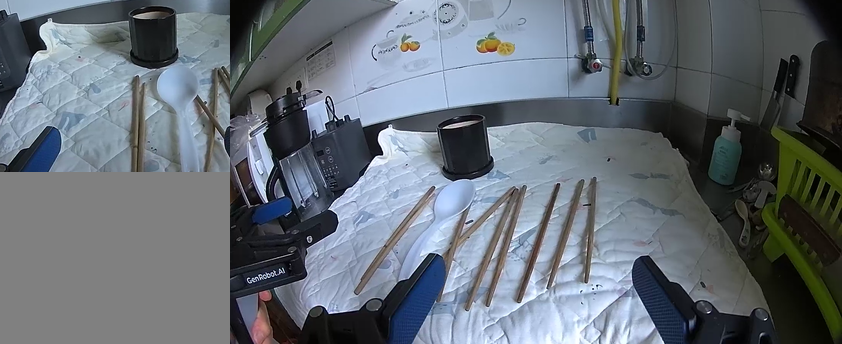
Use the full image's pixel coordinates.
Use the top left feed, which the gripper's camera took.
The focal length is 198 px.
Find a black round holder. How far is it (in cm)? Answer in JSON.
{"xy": [153, 36], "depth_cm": 39.7}
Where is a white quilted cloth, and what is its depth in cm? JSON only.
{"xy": [90, 103], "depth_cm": 34.5}
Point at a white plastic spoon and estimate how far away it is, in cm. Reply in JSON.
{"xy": [181, 103], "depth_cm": 32.0}
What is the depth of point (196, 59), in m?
0.445
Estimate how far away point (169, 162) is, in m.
0.232
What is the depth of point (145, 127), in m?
0.289
